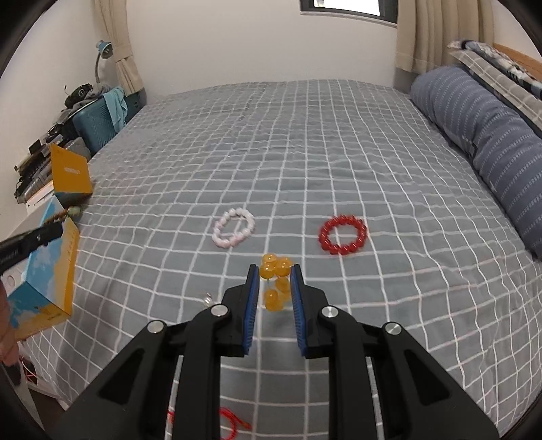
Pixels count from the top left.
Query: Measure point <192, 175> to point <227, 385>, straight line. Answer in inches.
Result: 16.2 in.
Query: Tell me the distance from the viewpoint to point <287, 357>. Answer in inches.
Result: 7.1 in.
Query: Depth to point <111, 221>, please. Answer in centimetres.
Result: 34.3 cm.
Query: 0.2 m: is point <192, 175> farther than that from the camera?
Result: Yes.
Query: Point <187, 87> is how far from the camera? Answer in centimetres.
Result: 92.7 cm.
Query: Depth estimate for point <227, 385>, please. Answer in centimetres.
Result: 16.1 cm.
